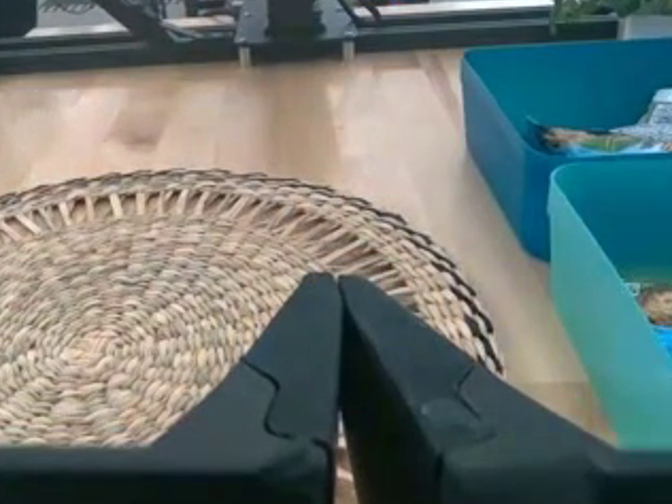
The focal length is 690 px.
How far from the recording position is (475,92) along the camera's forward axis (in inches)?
18.17

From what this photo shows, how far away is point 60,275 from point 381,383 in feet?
1.049

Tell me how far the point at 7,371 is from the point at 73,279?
7.6 centimetres

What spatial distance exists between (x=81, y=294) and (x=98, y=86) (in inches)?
15.63

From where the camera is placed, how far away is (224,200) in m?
0.436

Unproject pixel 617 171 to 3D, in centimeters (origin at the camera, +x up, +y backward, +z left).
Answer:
(3.9, -33.4, -13.2)

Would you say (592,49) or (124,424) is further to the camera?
(592,49)

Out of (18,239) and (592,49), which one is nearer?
(18,239)

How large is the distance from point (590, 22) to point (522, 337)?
0.493 metres

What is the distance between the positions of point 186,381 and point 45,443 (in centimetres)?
6.0

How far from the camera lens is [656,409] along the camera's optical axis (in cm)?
25.6

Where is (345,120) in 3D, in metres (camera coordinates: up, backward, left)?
(0.111, -0.573, -0.007)

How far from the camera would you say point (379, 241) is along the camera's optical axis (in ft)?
1.282

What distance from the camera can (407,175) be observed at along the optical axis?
0.476 metres

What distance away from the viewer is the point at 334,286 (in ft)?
0.321

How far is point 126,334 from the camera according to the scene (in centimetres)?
31.7

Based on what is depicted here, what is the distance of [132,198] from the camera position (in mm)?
443

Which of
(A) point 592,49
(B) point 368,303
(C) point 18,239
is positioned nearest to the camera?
(B) point 368,303

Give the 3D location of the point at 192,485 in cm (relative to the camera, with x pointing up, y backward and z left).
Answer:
(-1.2, -3.6, 0.7)

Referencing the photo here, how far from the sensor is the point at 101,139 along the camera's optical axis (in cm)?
55.2

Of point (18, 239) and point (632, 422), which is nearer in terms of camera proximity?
point (632, 422)

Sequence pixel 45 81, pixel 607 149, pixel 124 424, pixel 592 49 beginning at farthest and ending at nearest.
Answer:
pixel 45 81 → pixel 592 49 → pixel 607 149 → pixel 124 424

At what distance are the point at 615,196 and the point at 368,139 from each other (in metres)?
0.231
